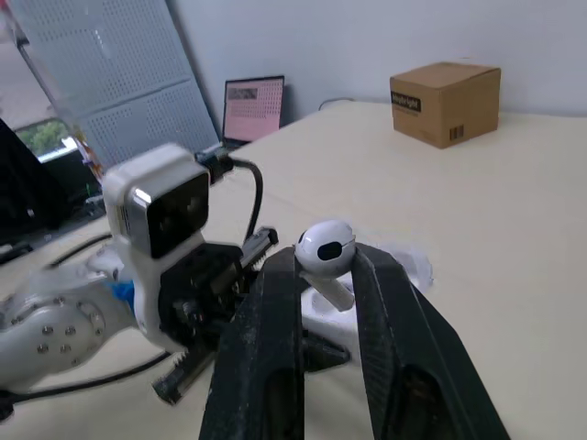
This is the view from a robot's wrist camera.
Q: distance between the point at (x=420, y=146) and the earbud at (x=325, y=245)?
=> 530 millimetres
How long would a straight line from the point at (x=201, y=272) to the point at (x=227, y=368) be?
=> 142 millimetres
Estimate depth: the earbud at (x=325, y=245).
=> 94 millimetres
